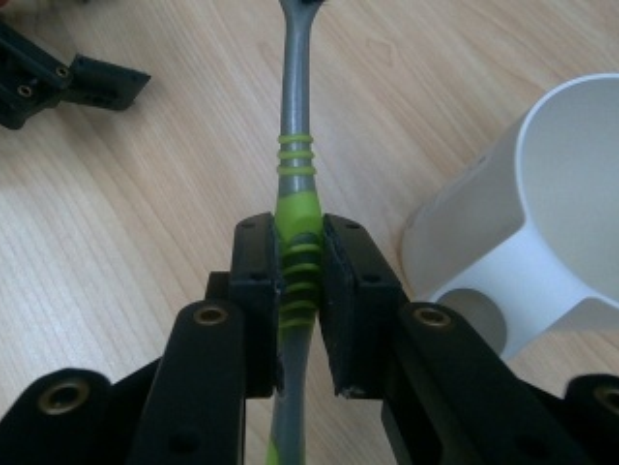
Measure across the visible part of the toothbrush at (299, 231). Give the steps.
Physical span: about 1.1 cm
Edges: (278, 231), (322, 233)
Span in pixels = sqrt((322 - 278)^2 + (233 - 231)^2) = 44 px
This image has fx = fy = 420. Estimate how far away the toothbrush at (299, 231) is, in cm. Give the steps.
Distance from the camera = focal length * physical span / span in pixels = 420 * 1.1 / 44 = 10.5 cm
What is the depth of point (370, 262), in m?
0.083
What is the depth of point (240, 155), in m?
0.222
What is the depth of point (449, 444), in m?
0.053
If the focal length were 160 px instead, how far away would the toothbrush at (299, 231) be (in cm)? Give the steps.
Distance from the camera = focal length * physical span / span in pixels = 160 * 1.1 / 44 = 4.0 cm
